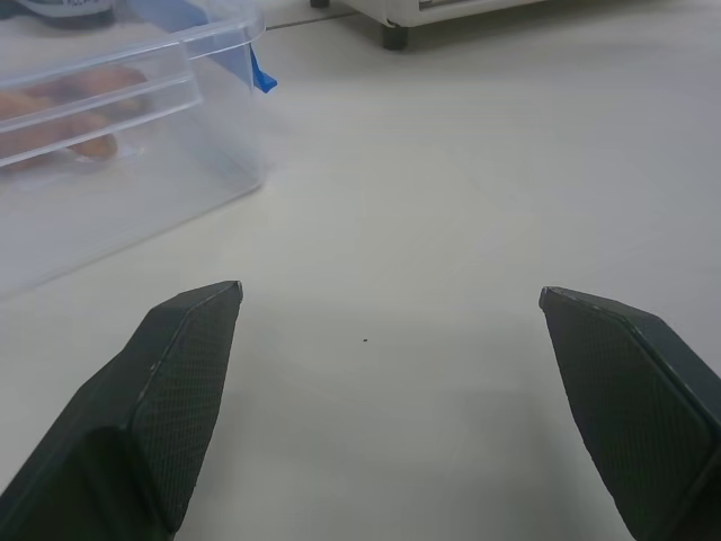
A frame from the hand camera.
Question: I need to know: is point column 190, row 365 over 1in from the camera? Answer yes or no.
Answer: yes

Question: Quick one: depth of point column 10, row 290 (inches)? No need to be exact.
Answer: 6

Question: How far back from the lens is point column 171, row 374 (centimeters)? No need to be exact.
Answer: 7

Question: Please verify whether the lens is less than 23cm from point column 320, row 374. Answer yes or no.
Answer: yes

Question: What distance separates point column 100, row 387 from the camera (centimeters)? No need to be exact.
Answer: 6

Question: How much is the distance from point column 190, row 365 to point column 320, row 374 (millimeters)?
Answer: 48

